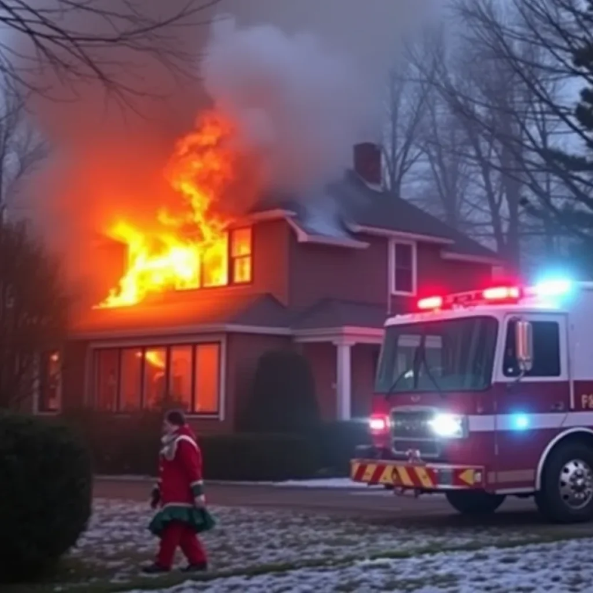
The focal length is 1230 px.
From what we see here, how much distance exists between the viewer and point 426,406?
13.9m

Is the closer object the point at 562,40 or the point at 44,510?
the point at 44,510

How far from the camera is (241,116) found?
1115 inches

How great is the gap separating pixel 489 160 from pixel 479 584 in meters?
11.0

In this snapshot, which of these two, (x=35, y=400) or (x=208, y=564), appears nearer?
(x=208, y=564)

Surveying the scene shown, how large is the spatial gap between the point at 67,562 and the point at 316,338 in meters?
16.7

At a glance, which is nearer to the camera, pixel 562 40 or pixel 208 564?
pixel 208 564

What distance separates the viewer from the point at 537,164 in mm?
18188

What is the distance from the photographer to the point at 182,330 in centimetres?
2741

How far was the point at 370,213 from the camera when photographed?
31562mm

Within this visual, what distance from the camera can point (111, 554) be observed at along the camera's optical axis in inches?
461

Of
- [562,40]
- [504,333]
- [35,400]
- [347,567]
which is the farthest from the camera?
[35,400]

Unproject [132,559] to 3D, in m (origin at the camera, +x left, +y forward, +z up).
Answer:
(1.51, 11.36, -2.43)

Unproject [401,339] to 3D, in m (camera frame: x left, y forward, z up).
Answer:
(-1.26, 14.82, -0.51)

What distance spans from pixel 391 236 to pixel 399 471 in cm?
1758

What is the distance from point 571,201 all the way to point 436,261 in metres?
9.84

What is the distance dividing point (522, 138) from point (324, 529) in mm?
7238

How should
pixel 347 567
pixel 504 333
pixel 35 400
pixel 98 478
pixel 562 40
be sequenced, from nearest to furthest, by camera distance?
1. pixel 347 567
2. pixel 504 333
3. pixel 562 40
4. pixel 98 478
5. pixel 35 400

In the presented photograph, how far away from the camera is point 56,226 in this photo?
29031 mm

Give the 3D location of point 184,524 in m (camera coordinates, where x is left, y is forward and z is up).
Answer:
(0.95, 10.48, -1.94)

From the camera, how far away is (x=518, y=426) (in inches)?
536

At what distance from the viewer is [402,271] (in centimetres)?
3152

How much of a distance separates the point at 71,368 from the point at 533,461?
63.3 ft
